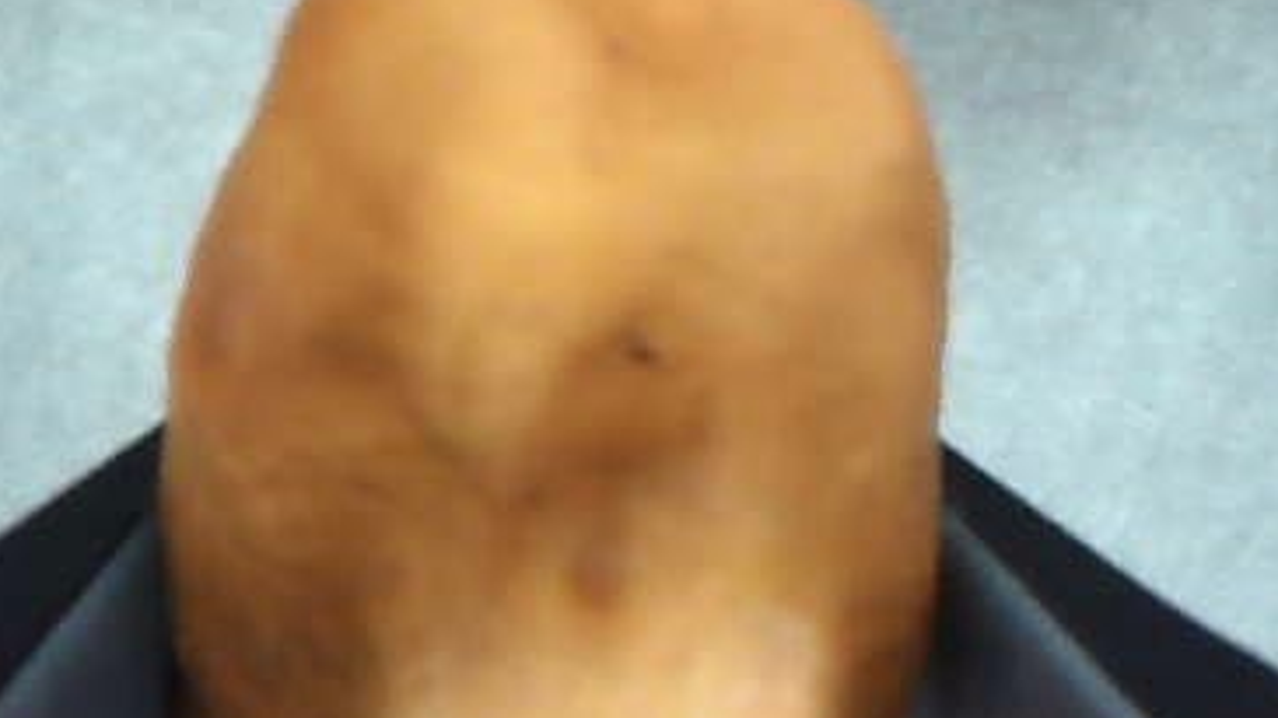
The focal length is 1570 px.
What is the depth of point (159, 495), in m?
0.11
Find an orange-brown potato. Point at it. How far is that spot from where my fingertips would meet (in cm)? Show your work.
Where the fingertips would meet: pixel (562, 447), depth ≈ 13.4 cm
Orange-brown potato: pixel (554, 453), depth ≈ 8.8 cm
Forward = object depth − fingertip depth = 8.8 − 13.4 = -4.6 cm
Right of the fingertips ≈ 0.0 cm
Down from the fingertips ≈ -0.9 cm
Distance = √(forward² + right² + down²) = √((-4.6)² + 0.0² + (-0.9)²) = 4.7 cm
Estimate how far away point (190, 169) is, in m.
0.23
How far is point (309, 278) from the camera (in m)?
0.09
